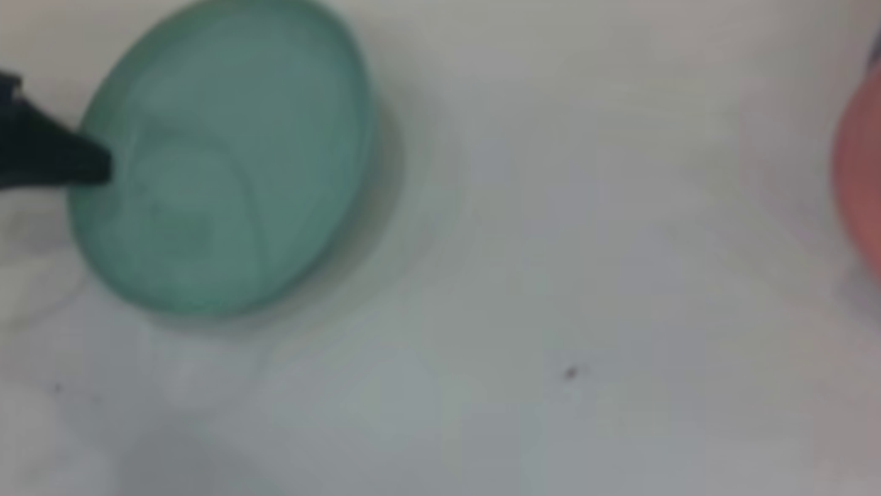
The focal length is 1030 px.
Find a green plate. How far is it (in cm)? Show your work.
Position in the image: (232, 117)
Edges: (134, 299), (312, 2)
Apparent span = sqrt((312 - 134)^2 + (299 - 2)^2) = 346 px
True span: about 20.8 cm
Distance = focal length * true span / apparent span = 1030 * 20.8 / 346 = 61.9 cm
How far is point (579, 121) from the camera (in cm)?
56.7
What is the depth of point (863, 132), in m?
0.381
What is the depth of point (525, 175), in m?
0.562
